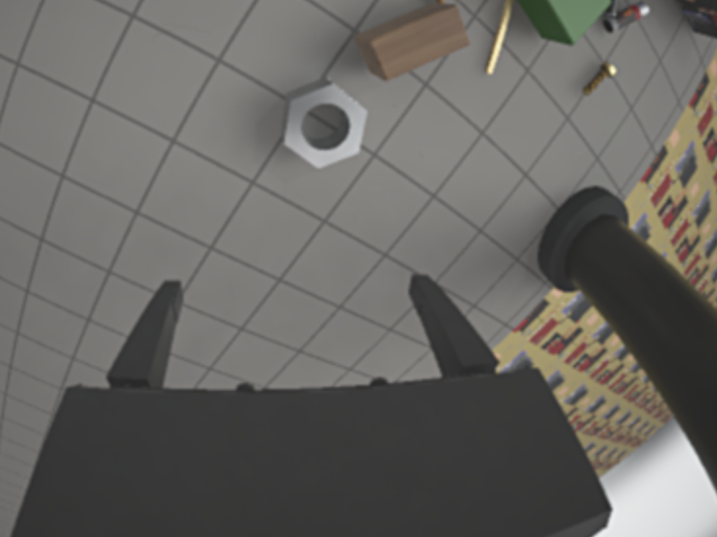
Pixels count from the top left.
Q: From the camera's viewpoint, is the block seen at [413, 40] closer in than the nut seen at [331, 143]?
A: yes
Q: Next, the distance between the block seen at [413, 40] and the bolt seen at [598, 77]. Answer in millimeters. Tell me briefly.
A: Somewhere around 152 mm.
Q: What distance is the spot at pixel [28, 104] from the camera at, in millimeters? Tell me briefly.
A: The spot at pixel [28, 104] sits about 160 mm away.
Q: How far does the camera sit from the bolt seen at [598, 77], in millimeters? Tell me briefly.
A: 231 mm or so.
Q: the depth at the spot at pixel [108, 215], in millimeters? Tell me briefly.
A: The depth is 211 mm.
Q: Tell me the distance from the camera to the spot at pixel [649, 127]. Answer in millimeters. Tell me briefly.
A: 276 mm from the camera.
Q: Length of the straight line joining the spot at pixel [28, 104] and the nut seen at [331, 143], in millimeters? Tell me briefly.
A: ~170 mm
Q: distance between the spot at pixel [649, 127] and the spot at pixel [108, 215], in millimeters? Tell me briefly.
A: Around 404 mm.
